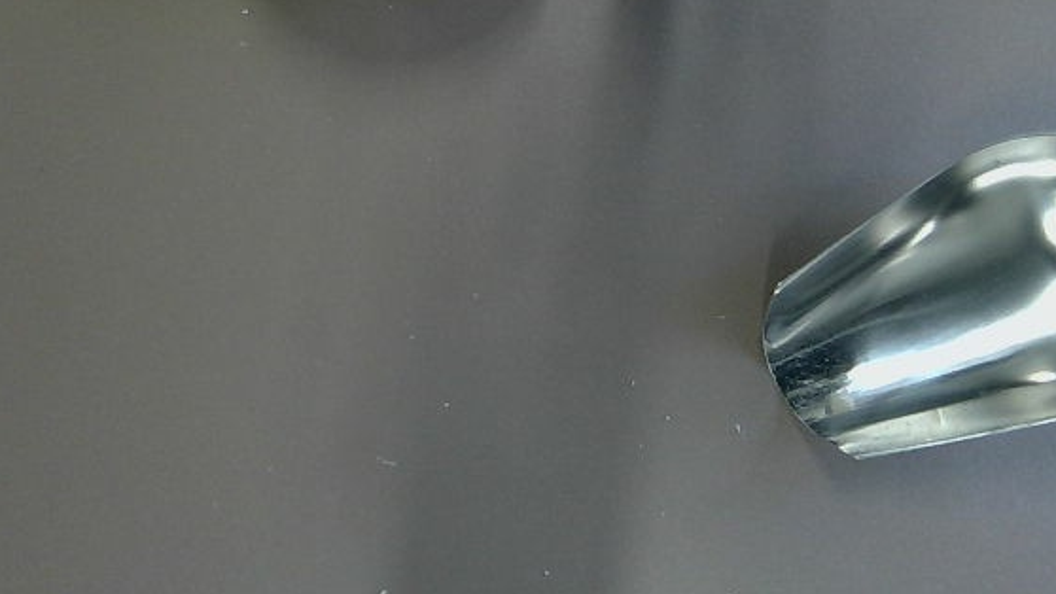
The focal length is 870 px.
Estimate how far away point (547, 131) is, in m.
0.366
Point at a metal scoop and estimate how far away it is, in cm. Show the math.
Location: (986, 292)
Edges: (958, 164), (1012, 431)
Span in pixels = sqrt((1012 - 958)**2 + (431 - 164)**2) = 272 px
Real span ~ 10.3 cm
Depth = focal length * real span / span in pixels = 870 * 10.3 / 272 = 32.9 cm
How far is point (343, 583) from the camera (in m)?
0.348
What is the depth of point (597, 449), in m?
0.348
